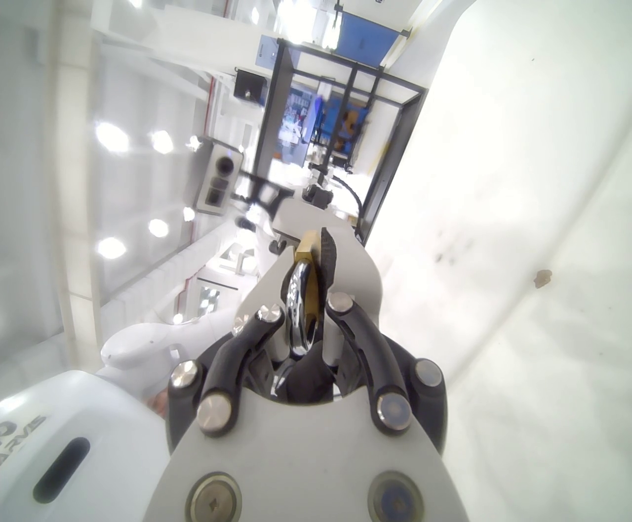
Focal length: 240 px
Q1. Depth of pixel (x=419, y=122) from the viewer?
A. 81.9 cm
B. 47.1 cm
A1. B.

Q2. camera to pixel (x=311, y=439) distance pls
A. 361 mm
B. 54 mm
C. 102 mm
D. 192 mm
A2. B.

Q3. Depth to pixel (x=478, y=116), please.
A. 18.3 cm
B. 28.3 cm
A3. B.

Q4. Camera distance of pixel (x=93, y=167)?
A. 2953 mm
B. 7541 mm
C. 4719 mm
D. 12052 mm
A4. A.

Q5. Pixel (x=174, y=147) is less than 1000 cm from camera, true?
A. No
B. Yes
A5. B.

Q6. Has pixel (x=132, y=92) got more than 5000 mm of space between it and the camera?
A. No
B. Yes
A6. A.

